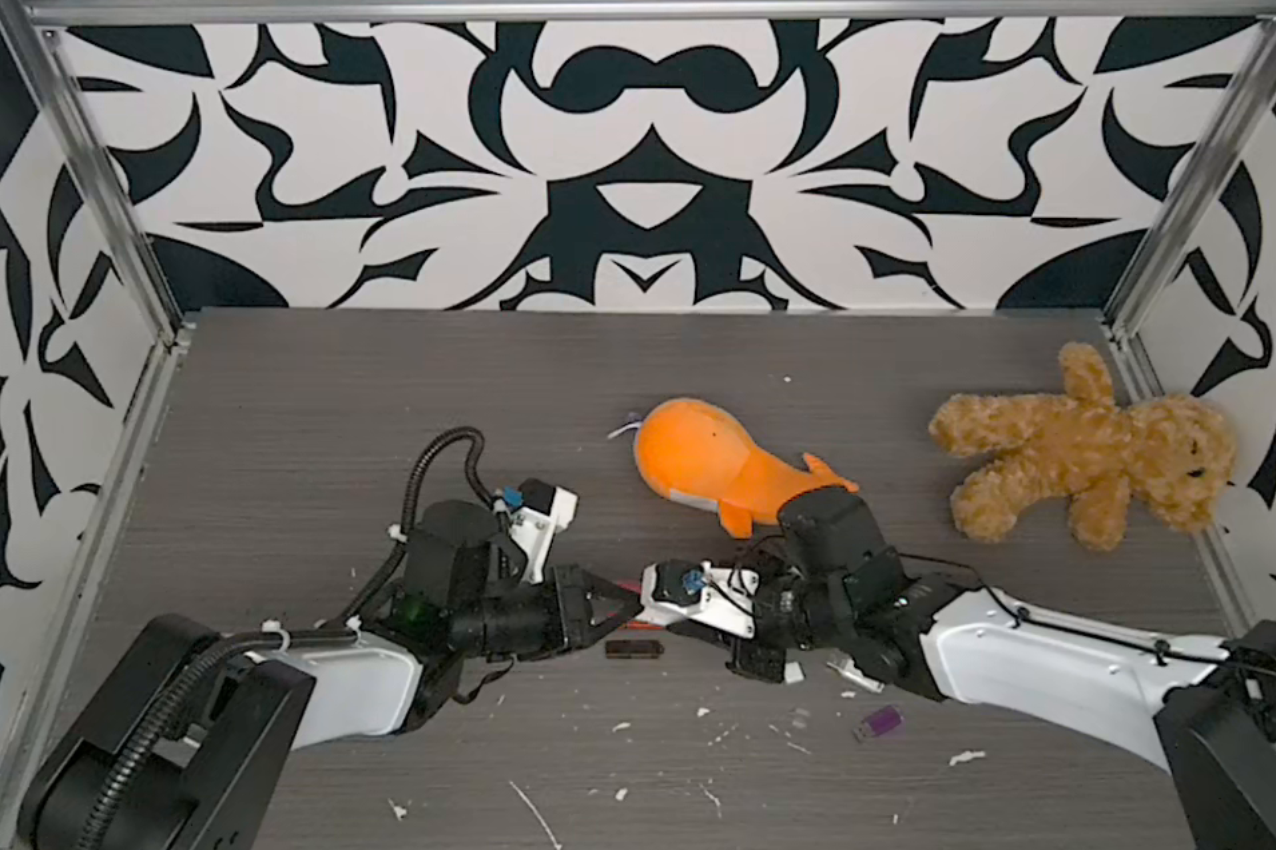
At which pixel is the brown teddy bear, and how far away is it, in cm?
(1168, 459), 100.0 cm
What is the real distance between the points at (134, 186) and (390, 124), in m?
0.305
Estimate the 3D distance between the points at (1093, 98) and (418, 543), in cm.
83.3
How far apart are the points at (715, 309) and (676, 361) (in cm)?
8.2
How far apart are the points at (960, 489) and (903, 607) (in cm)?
36.1
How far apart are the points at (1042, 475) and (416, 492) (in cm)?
65.1
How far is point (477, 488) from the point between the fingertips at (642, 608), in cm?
17.7
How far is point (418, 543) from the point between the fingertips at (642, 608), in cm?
23.6
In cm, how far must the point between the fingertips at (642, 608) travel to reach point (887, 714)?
24.9
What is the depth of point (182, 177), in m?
1.115
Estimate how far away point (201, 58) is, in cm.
99.9
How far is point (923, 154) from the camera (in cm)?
109.9
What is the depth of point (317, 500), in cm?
72.8
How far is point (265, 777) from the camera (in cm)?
48.4
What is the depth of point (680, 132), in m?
1.074
